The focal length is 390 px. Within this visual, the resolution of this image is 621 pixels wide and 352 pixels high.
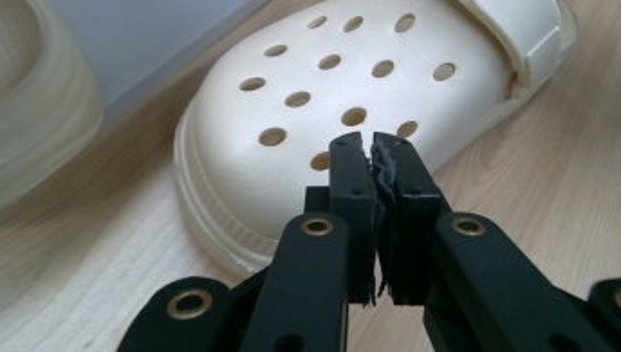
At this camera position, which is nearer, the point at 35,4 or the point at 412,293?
the point at 412,293

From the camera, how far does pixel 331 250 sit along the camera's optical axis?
0.217 ft

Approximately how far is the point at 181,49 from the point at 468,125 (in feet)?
0.49

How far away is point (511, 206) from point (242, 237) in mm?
164

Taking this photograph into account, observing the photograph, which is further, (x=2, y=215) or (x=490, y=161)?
(x=490, y=161)

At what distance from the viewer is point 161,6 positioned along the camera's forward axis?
21.4cm

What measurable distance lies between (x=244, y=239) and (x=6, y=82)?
10.2cm

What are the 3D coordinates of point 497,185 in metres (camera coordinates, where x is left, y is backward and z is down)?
(-0.111, -0.227, 0.005)

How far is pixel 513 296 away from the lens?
0.06m

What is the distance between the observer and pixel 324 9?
6.62 inches

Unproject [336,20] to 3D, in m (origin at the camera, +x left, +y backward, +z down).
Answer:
(-0.011, -0.163, -0.066)

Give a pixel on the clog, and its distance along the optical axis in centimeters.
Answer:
[352,80], 14.9 centimeters

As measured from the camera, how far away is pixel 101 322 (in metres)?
0.16

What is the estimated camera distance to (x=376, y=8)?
165mm

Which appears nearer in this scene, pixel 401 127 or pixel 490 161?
pixel 401 127

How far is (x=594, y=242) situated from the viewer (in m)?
0.23

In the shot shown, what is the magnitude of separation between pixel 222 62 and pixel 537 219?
194 mm

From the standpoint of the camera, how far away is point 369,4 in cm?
16.7
